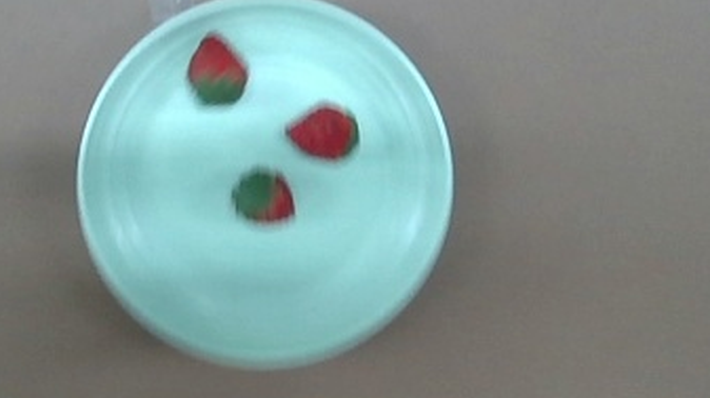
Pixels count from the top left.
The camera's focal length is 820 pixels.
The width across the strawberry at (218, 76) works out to 3.4 cm.
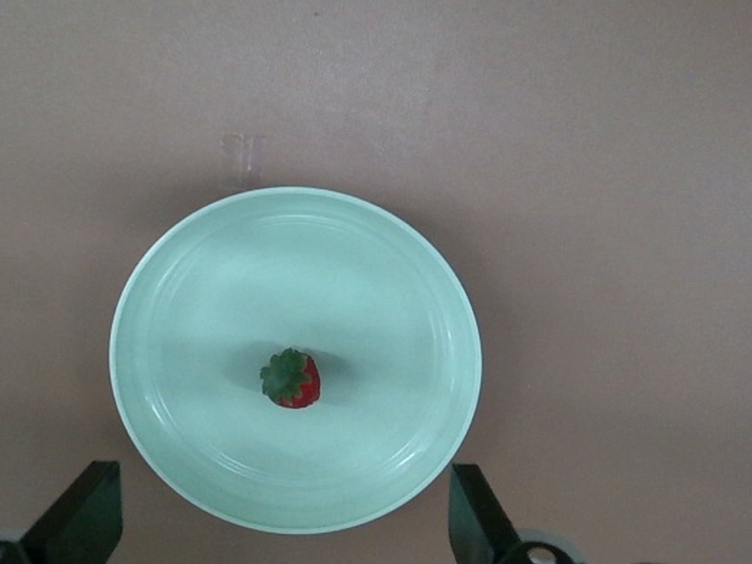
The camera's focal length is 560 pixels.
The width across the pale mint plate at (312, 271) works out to 19.5 cm.
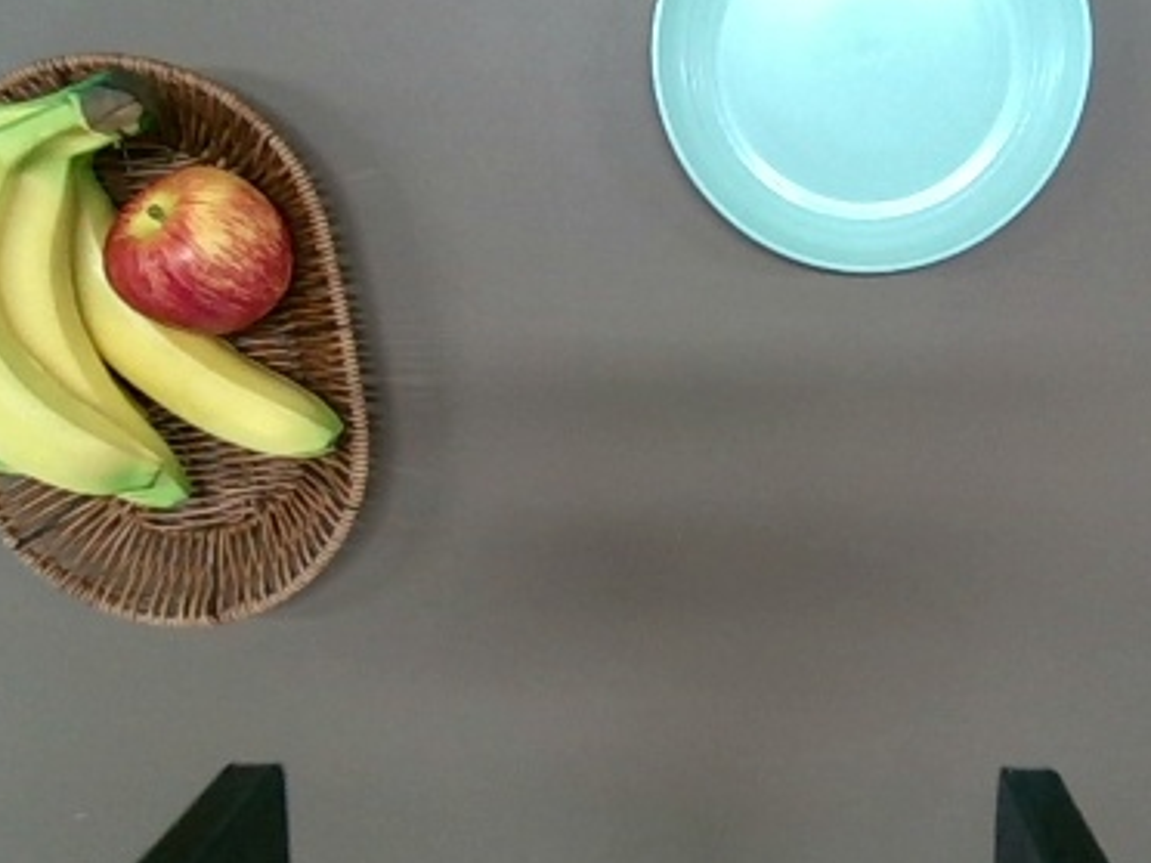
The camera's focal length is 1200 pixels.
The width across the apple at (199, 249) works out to 7.3 cm.
